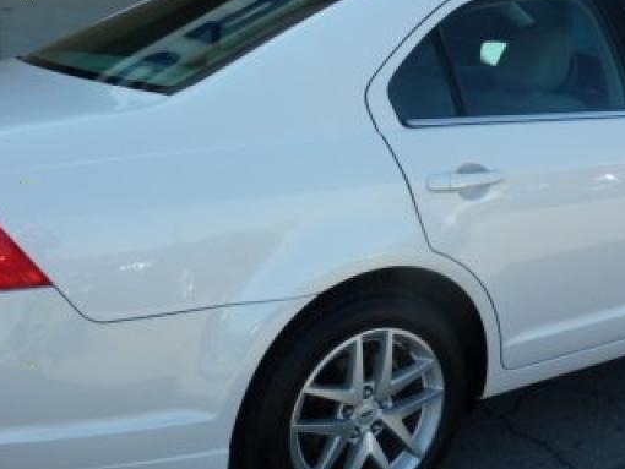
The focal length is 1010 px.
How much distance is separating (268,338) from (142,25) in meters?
1.40

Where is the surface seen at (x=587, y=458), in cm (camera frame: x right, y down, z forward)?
(93, 76, 335)

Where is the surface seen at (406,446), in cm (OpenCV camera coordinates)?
(28, 63, 300)

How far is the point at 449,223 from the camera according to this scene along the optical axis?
9.30 feet

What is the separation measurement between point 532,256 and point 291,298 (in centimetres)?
85

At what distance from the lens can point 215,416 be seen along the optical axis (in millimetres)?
2584

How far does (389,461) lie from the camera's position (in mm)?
3017

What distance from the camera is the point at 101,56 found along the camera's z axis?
3.26 m

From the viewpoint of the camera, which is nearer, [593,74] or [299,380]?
[299,380]

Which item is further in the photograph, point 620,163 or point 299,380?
point 620,163

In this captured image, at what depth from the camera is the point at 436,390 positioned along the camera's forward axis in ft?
9.84

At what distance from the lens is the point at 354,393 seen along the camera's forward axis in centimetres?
284

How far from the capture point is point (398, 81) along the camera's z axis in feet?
9.48

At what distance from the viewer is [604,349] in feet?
11.0

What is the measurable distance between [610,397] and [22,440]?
2262 mm

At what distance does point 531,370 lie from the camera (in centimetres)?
321

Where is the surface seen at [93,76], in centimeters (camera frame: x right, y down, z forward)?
(-64, -47, 304)

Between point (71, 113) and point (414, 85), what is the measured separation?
3.16 feet

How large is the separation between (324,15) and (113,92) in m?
0.62

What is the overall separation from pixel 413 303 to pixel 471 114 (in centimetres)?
60
